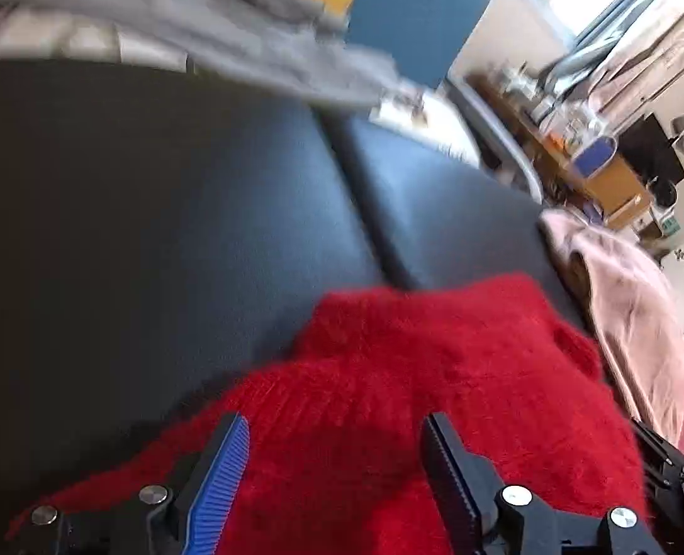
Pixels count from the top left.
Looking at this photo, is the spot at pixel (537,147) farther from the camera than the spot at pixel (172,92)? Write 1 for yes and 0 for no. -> 1
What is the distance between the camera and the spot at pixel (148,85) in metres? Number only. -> 0.26
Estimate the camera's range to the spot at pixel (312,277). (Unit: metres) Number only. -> 0.23
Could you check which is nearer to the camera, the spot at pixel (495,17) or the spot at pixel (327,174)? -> spot at pixel (327,174)
